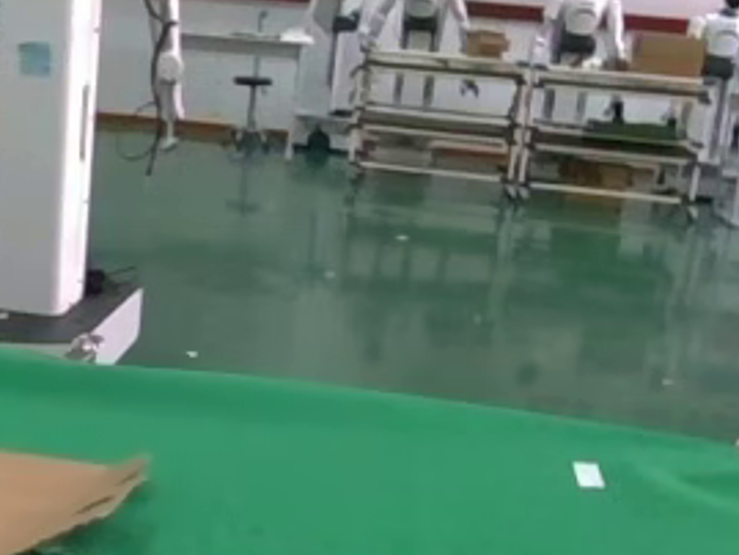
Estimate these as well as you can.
- Find the distance between the spot at column 190, row 344 and the spot at column 67, row 237.
A) 0.85 m B) 1.91 m C) 1.28 m
- A
- If I'm looking through this camera, how far away is the spot at column 190, row 344?
A) 1.65 m B) 3.34 m C) 0.81 m
- B
- How far back from the lens is the spot at column 67, row 237?
A) 1.20 m B) 0.26 m C) 0.56 m D) 2.57 m
- D
- I'd like the distance from the camera to the spot at column 75, row 284.
A) 5.57 m B) 2.68 m
- B
- I want to know how far the spot at column 396, row 270 is from the camera.
A) 4.44 m B) 11.35 m C) 7.10 m
- A
- How far is the spot at column 75, row 284 located from the spot at column 97, row 223?
A) 2.07 m B) 1.41 m
- A
- From this vantage point, how far off is the spot at column 97, row 223?
A) 4.68 m B) 7.36 m
- A
